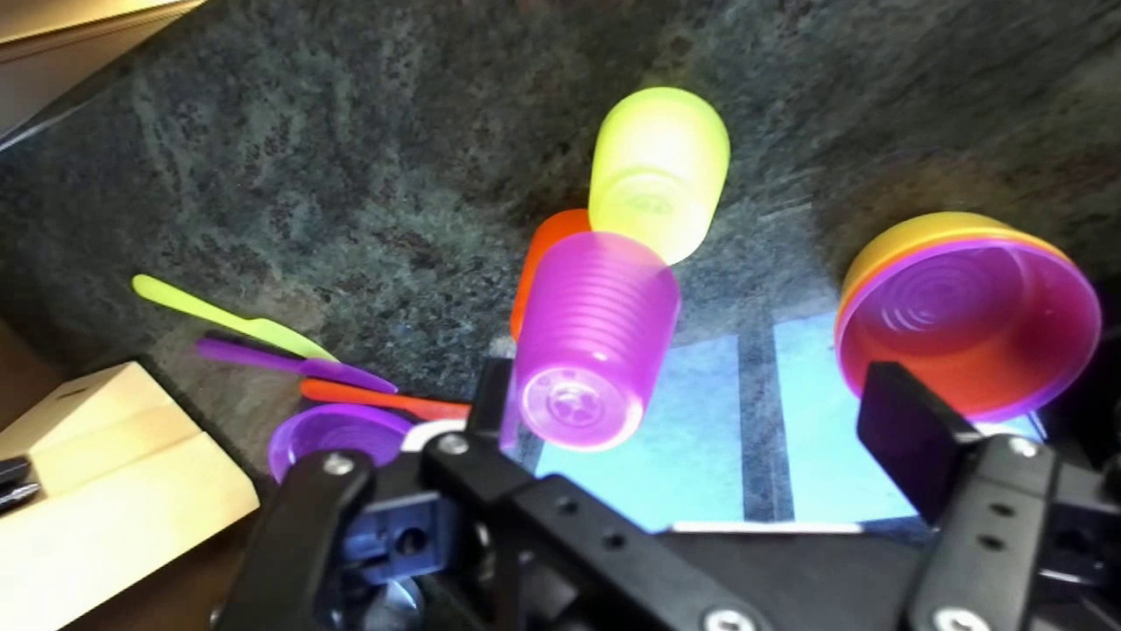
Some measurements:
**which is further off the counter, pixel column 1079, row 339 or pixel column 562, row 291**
pixel column 562, row 291

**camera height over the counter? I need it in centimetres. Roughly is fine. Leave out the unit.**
36

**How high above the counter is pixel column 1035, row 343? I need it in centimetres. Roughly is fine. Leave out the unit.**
4

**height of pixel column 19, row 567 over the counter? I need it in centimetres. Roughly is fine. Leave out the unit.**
17

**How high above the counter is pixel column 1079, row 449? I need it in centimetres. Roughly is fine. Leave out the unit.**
6

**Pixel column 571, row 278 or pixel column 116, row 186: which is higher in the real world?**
pixel column 571, row 278

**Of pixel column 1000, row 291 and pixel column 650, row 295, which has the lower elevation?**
pixel column 1000, row 291

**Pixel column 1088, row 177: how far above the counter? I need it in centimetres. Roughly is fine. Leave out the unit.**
0

